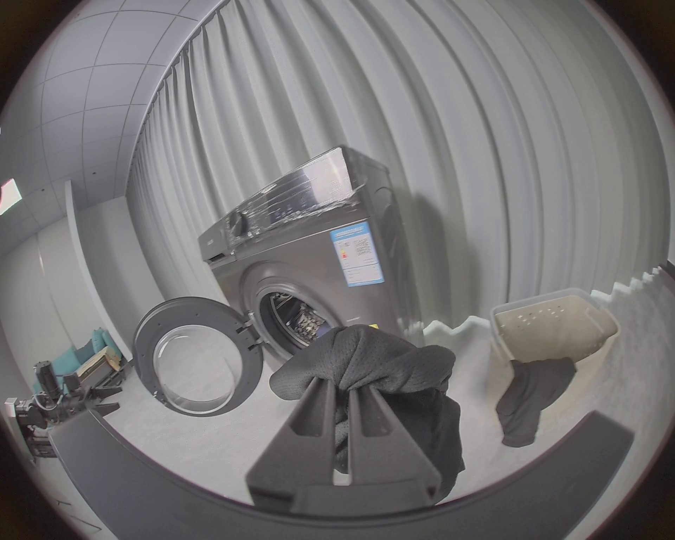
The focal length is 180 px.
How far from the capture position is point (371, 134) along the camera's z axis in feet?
2.093

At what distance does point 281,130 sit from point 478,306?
135.9cm

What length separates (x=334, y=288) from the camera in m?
0.372

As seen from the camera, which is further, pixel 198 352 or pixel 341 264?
pixel 198 352

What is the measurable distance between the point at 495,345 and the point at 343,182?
54.3 centimetres

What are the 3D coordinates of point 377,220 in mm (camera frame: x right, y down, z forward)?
(69, -87, 311)

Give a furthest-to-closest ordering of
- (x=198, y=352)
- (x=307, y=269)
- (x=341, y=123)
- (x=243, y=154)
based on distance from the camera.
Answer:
(x=243, y=154)
(x=341, y=123)
(x=198, y=352)
(x=307, y=269)

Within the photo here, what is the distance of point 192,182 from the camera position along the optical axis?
1124 mm

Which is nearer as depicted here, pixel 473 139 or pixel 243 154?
pixel 473 139

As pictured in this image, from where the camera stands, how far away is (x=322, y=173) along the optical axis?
0.910ft

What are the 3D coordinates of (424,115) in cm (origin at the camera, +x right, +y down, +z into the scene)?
(34.0, -61.0, 54.5)

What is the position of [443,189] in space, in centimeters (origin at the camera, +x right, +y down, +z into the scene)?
(41.9, -32.0, 63.4)

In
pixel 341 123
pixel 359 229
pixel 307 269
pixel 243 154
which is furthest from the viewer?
pixel 243 154

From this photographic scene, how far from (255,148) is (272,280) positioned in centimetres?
85.7

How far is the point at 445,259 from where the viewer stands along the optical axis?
73.6 centimetres

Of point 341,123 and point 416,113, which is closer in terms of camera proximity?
point 416,113

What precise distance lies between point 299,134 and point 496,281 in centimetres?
120.5

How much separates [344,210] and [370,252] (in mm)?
83

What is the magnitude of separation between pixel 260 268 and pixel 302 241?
0.589 ft

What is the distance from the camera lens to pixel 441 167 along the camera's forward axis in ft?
2.007

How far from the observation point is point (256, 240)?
399mm

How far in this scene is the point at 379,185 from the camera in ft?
1.285

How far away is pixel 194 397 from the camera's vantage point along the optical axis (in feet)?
1.502
